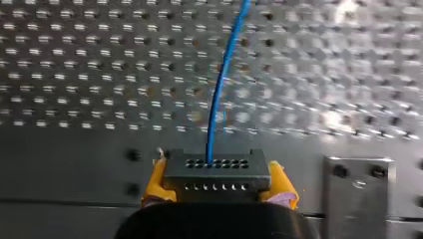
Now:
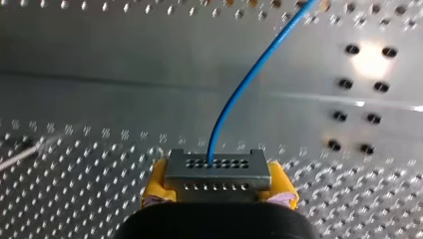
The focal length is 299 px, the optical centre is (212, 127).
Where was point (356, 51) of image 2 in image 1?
[136, 157]
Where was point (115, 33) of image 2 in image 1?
out of view
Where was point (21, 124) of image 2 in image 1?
out of view
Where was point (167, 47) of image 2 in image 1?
out of view
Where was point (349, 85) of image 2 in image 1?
[136, 190]
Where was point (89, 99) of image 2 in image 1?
out of view
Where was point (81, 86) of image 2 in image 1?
out of view
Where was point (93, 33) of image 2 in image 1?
out of view
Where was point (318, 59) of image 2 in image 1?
[102, 166]
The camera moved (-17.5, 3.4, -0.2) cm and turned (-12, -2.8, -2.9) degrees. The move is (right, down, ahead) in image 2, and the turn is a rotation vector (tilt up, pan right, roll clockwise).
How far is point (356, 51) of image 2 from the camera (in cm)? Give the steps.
In image 1: (136, 157)
Lens distortion: small
Without the rotation = (136, 157) rotated by (12, 2.8, 2.9) degrees = (151, 91)
Parallax in x = 151 − 356 = -205 px
Pixels from centre = 151 − 212 = -61 px
Depth = (focal length × move right − pixels from centre × move ahead) / parallax = (299 × (-17.5) − (-61) × (-0.2)) / (-205) = (-5232.5 − 12.2) / (-205) = -5244.7 / (-205) = 25.6 cm
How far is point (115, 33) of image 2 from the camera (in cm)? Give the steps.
In image 1: out of view, so can't triangulate
Depth ≈ 27.8 cm
